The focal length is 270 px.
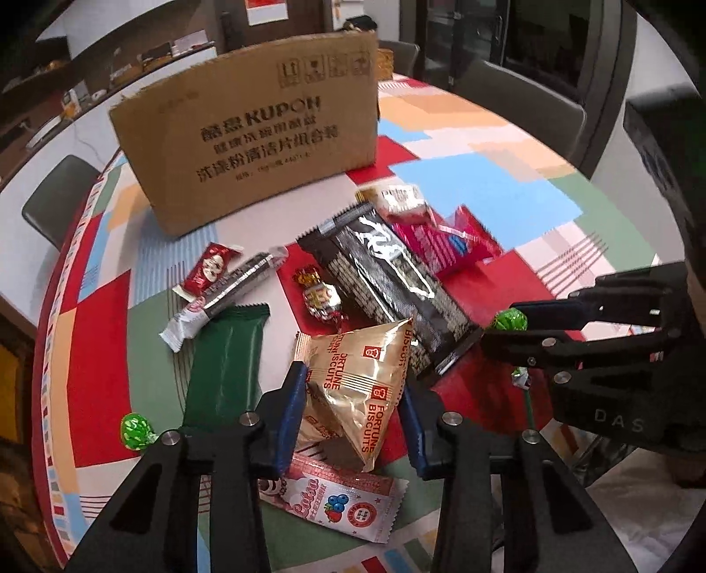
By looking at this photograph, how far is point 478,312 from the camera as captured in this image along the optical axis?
0.174 meters

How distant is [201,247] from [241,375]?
13.9cm

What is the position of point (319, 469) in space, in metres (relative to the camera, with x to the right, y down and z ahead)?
(-0.016, 0.086, 0.118)

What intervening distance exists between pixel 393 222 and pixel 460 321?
9.4cm

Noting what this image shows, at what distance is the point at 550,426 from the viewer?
0.126 meters

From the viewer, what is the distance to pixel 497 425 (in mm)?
132

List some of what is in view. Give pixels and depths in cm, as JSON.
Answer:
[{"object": "brown-and-white bar", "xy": [220, 300], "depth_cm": 16.4}, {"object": "dark green bar", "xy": [225, 361], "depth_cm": 15.0}, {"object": "foil candy", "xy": [319, 297], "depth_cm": 16.8}, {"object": "pink Lotsa packet", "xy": [331, 506], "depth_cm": 10.7}, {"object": "red candy", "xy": [207, 269], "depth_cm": 18.2}]

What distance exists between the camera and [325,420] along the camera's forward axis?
0.111m

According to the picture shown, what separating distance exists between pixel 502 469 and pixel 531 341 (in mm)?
71

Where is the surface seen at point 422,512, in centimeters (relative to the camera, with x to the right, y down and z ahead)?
(3.9, 11.5, 10.9)

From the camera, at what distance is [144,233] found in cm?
24.0

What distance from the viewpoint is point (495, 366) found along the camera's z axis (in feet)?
0.499

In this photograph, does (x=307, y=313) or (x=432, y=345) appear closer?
(x=432, y=345)

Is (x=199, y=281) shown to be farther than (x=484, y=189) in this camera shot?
No

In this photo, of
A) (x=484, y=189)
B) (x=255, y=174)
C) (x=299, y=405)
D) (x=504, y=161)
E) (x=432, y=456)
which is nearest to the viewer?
(x=432, y=456)

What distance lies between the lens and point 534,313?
0.439 feet

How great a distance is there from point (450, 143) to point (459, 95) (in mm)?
437

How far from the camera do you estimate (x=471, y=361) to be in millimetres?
156
